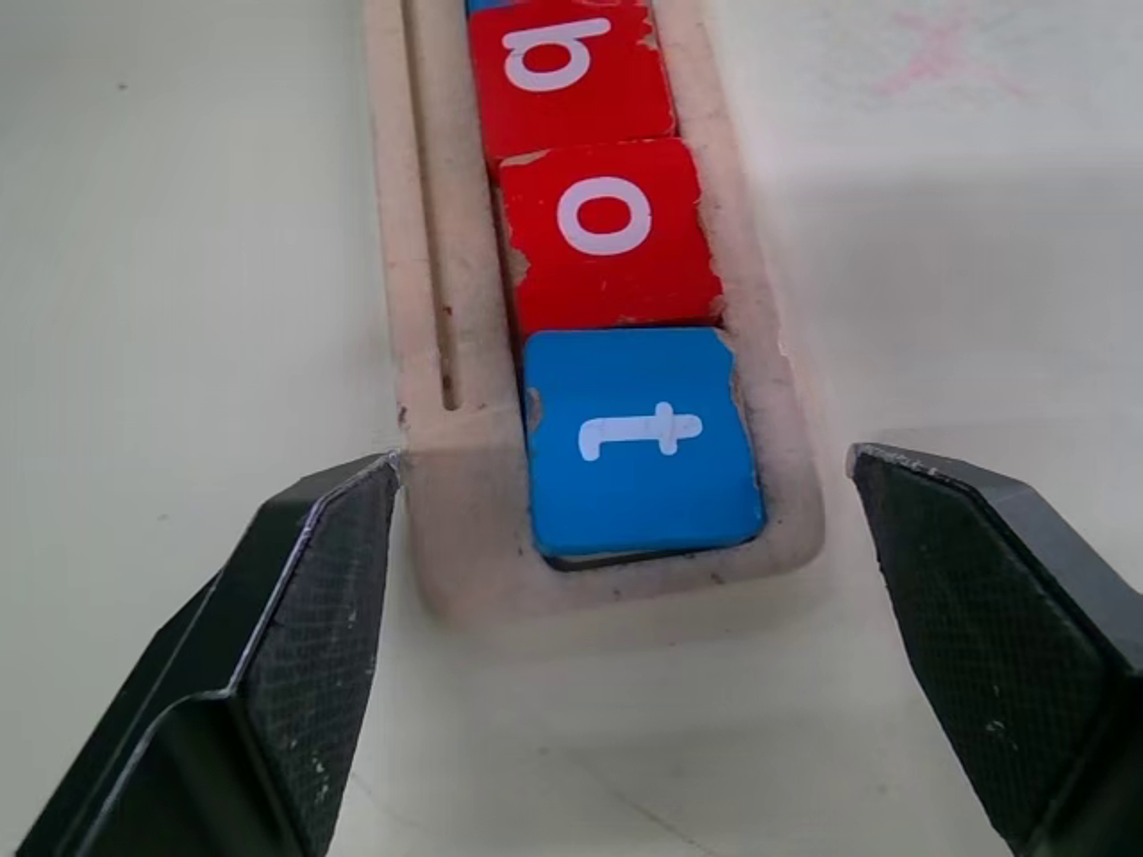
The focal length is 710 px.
Straight-line distance, the wooden tray located at (600, 591) to the letter blocks located at (599, 234): 2.1 inches.
Side to side, the width of the letter blocks located at (599, 234) is about 1.1 inches.
From the lens, the wooden tray located at (600, 591) is about 4.0 inches away.
